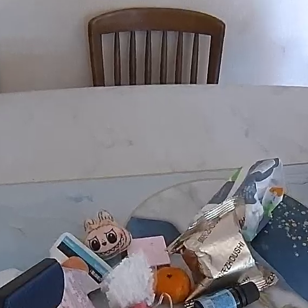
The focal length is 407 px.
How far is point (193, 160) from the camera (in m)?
0.588
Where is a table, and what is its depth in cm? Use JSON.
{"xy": [90, 141], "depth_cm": 62.0}
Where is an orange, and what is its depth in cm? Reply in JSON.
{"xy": [172, 283], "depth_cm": 36.6}
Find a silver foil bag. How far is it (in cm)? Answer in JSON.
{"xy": [221, 246], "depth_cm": 37.9}
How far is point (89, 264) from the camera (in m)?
0.391
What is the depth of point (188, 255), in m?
0.379
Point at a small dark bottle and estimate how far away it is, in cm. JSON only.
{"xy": [224, 300], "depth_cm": 35.3}
